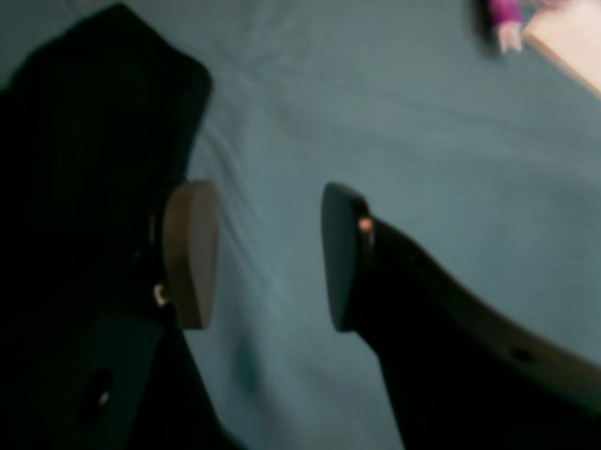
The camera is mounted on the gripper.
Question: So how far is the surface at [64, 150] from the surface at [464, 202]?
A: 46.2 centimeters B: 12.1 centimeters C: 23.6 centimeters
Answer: C

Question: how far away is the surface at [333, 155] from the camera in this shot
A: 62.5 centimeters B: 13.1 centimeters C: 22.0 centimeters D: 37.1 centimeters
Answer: C

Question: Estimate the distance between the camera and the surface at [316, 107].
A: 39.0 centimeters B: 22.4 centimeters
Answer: B

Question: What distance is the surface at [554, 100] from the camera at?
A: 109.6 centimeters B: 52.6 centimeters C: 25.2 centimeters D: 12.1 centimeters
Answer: C

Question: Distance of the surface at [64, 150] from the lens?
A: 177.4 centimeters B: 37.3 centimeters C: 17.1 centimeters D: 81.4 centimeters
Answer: C

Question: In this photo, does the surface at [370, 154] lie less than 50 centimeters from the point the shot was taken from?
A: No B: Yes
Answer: B

